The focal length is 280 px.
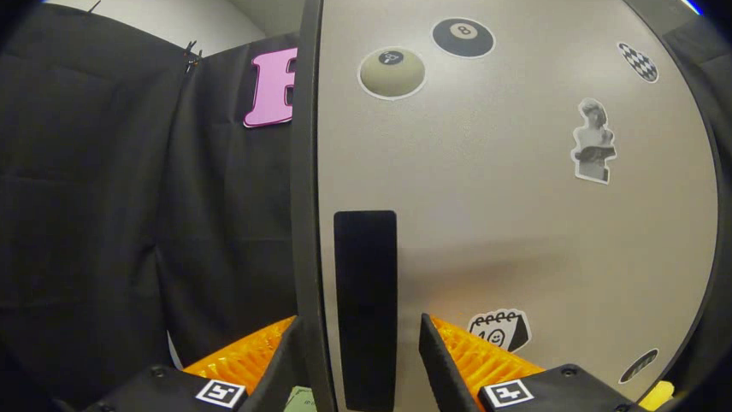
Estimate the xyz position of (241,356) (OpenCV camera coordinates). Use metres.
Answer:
(-0.048, 0.066, 0.082)

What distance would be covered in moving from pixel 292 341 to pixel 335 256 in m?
0.054

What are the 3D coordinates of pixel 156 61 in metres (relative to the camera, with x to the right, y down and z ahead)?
(-0.834, -0.661, 0.696)

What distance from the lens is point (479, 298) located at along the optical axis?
129 millimetres

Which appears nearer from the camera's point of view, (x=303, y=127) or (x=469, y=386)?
(x=469, y=386)

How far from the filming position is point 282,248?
2.175 ft

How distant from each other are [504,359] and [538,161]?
0.380ft

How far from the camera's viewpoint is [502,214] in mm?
131

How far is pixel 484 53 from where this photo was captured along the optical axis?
0.446 feet

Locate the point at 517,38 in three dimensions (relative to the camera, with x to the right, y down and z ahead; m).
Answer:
(0.105, -0.130, 0.132)

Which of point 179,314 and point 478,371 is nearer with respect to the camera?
point 478,371

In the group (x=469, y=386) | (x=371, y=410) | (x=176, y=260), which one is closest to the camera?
(x=469, y=386)

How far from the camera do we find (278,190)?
663 millimetres

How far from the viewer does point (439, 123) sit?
0.452 feet

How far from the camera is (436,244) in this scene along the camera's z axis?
134mm

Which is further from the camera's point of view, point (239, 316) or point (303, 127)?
point (239, 316)

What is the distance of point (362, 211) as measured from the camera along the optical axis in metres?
0.139

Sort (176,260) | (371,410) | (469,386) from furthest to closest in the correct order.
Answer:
(176,260) → (371,410) → (469,386)

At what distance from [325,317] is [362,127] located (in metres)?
0.119

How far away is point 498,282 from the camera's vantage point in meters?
0.128

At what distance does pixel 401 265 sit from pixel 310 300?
0.173 feet

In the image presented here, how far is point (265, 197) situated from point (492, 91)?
0.623 m

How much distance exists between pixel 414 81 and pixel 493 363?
16.2 cm
